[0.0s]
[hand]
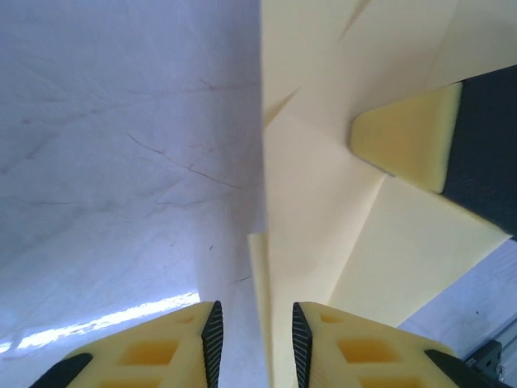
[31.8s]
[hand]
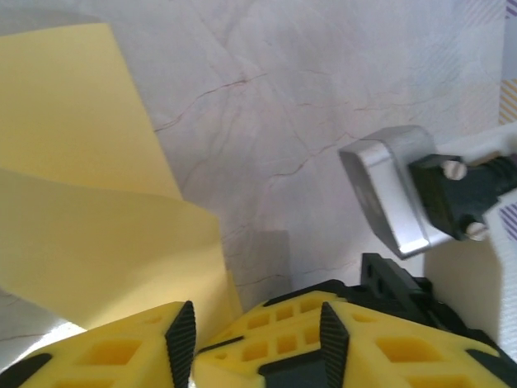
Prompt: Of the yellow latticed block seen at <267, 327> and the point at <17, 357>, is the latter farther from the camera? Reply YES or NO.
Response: NO

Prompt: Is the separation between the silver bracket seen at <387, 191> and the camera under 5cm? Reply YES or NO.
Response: NO

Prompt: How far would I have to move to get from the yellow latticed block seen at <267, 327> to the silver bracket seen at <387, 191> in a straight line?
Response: 7.2cm

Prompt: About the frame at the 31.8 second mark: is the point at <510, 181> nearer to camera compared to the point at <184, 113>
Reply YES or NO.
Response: YES

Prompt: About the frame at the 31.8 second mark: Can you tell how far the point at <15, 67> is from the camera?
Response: 8.4cm

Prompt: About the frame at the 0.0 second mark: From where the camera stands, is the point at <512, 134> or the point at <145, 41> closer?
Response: the point at <512, 134>

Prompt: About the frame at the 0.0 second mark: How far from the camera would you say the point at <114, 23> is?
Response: 12.6cm

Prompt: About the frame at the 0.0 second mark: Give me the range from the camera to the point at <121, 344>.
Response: 6.5cm

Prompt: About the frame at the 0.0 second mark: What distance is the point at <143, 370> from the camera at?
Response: 5.6cm

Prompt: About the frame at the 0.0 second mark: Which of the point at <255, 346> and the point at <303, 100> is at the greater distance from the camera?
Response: the point at <255, 346>

